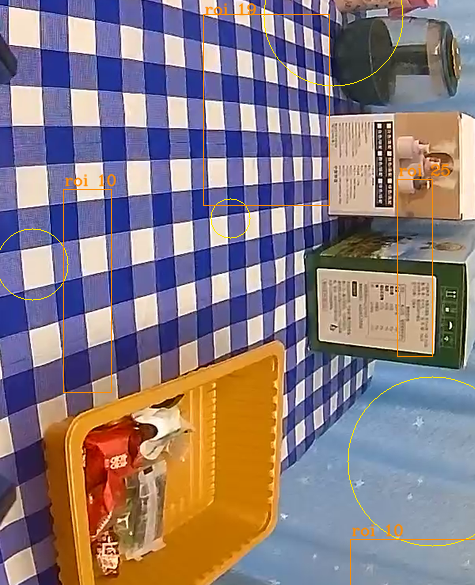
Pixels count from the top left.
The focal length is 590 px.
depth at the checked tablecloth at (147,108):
0.468 m
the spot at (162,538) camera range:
0.535 m
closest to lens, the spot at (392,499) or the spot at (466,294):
the spot at (466,294)
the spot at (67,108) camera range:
0.398 m
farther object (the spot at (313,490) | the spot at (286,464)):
the spot at (313,490)
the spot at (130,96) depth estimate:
0.448 m
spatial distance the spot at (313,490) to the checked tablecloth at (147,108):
0.846 m
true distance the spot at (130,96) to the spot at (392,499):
0.846 m
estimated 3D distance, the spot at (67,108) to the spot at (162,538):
0.400 m
